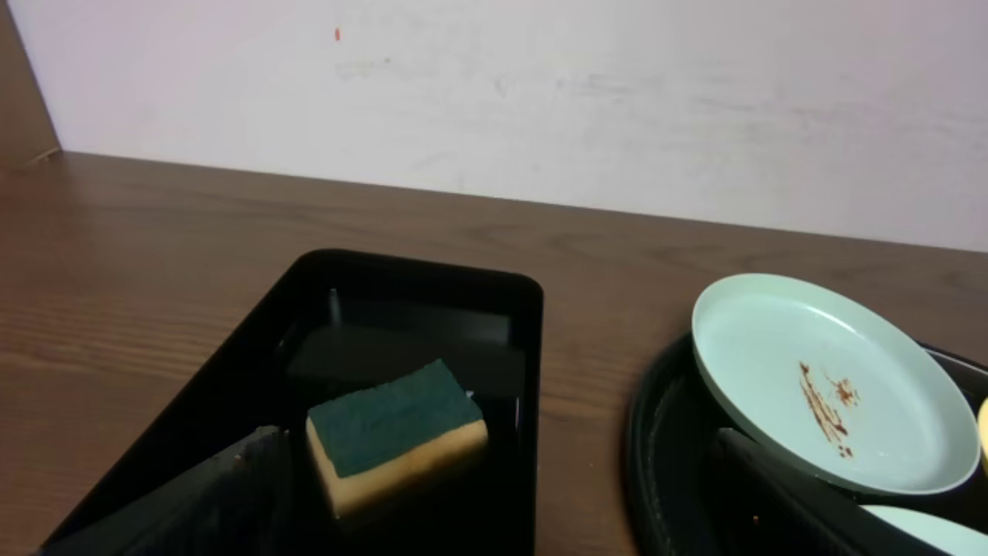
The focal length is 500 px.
### Would shifting the gripper slightly rightward, as seen by the camera, bring it nearer to the sponge located at (395,433)?
a: no
b: yes
a

### If the robot's rightward approach in the camera view was meant to end in line with the sponge located at (395,433), which error did it make, overshot or stopped short?
a: stopped short
b: overshot
b

